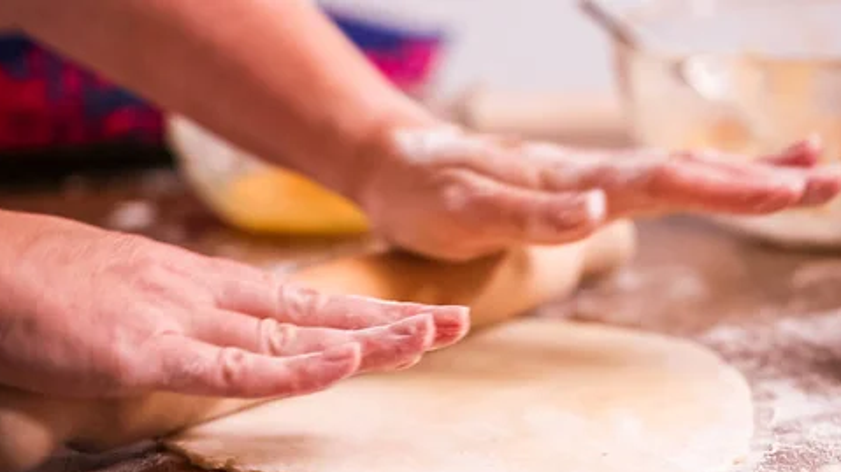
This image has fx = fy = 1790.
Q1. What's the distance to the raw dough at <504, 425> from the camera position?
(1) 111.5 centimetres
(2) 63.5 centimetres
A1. 2

